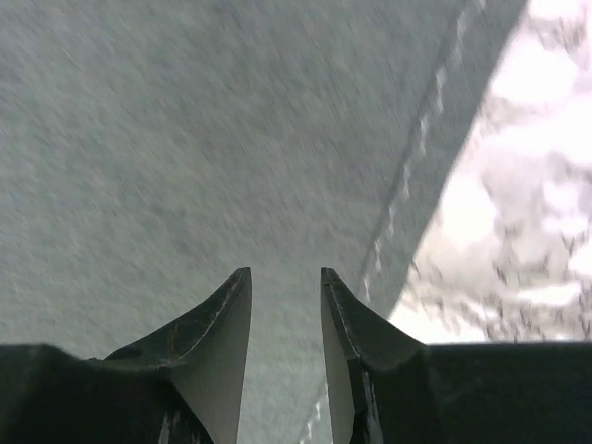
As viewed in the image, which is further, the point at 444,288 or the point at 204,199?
the point at 444,288

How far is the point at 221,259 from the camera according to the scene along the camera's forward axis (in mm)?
228

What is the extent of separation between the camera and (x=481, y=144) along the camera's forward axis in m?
0.197

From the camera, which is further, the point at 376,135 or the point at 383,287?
the point at 383,287

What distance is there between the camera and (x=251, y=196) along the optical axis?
21.0 centimetres

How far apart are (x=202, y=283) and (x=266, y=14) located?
148mm

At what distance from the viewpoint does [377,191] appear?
0.686 feet

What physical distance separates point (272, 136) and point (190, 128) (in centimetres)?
4.0

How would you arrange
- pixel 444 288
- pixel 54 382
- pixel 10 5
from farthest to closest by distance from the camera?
1. pixel 444 288
2. pixel 10 5
3. pixel 54 382

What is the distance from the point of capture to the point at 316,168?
0.666ft

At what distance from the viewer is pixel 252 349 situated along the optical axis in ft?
0.851

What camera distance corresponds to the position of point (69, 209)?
213 mm

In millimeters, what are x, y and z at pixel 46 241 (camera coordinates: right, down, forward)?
(-140, 11, 222)

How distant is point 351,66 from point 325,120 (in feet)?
0.090

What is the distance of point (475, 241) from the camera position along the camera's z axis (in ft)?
0.732

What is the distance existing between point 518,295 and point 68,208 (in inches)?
10.50

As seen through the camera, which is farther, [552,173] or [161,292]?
[161,292]

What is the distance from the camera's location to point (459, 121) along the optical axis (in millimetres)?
192

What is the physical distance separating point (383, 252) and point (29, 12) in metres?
0.204

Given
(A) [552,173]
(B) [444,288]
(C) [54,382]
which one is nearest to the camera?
(C) [54,382]

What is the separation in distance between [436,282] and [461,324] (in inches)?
1.56

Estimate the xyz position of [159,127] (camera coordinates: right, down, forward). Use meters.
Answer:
(-0.066, -0.046, 0.193)

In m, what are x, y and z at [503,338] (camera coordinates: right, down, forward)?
(0.137, 0.077, 0.256)
